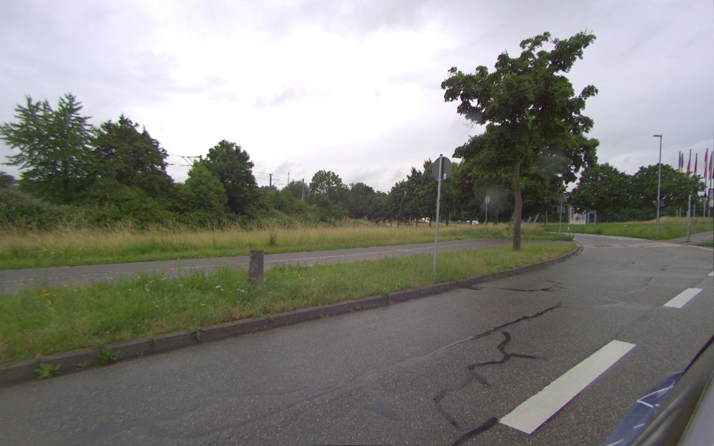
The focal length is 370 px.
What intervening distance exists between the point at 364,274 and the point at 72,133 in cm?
3186

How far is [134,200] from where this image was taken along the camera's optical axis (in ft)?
107

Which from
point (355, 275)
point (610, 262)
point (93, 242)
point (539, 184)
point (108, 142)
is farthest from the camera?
point (539, 184)

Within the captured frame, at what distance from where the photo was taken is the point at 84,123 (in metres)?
33.2

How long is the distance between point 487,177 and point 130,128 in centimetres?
3408

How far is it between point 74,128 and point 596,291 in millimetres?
40560

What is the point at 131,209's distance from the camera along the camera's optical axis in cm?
3116

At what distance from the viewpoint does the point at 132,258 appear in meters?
10.0

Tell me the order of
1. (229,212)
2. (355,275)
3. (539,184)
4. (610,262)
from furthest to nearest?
(229,212) > (539,184) > (610,262) > (355,275)

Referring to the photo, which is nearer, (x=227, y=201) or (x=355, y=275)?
(x=355, y=275)

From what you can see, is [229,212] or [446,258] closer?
[446,258]

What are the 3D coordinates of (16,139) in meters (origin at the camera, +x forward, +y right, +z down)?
(29.67, -26.94, -6.17)

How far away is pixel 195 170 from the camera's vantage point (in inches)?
1553

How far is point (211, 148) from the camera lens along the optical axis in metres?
49.6

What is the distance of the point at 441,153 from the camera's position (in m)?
9.12

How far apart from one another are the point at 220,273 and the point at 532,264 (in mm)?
10064

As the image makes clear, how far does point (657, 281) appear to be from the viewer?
30.3 feet

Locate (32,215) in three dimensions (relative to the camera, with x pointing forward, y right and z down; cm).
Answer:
(2511, -2176, -25)

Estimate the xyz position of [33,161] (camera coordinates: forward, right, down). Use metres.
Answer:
(29.78, -25.70, -4.48)

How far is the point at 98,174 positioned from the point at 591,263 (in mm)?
37357

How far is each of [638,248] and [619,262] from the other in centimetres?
812

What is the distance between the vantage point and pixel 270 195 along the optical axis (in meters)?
68.2
